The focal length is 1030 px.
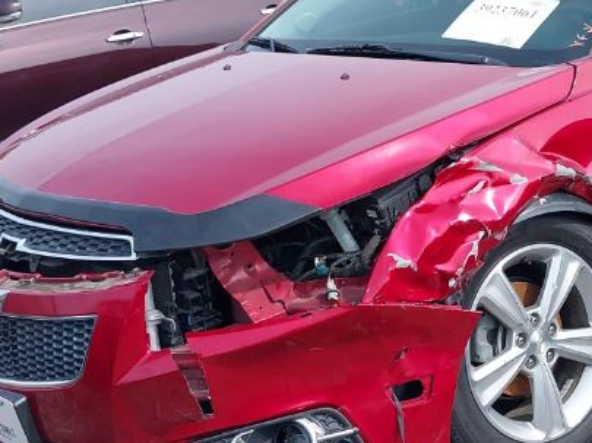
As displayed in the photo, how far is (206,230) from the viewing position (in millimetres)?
2366

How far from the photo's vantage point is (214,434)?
2.43m

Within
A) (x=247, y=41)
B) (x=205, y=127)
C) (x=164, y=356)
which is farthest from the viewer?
(x=247, y=41)

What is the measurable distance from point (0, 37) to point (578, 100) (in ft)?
14.1

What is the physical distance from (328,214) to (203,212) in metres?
0.29

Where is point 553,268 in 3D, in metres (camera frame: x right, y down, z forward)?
(0.68, 0.13, 2.68)

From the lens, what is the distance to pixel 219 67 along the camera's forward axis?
349 centimetres

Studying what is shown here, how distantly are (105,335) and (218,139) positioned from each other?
0.61 metres

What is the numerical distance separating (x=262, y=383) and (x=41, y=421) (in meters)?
0.61

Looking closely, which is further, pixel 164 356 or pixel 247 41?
pixel 247 41

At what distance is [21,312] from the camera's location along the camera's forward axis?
8.35ft

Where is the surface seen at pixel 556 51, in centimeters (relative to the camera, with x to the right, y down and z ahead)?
(75, -49, 291)

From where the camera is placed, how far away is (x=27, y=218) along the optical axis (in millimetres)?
2731

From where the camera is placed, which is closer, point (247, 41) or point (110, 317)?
point (110, 317)

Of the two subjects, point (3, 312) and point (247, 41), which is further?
point (247, 41)

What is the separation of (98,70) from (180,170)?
3.98 metres

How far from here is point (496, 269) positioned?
8.34 ft

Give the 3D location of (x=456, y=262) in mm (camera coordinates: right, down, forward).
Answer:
(381, 98, 2419)

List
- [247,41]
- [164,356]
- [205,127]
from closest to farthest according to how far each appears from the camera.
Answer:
[164,356] → [205,127] → [247,41]

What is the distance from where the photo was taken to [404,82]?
2858 mm

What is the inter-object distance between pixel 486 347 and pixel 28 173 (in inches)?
51.9

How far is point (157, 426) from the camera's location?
7.98 ft

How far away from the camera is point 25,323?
8.45 feet
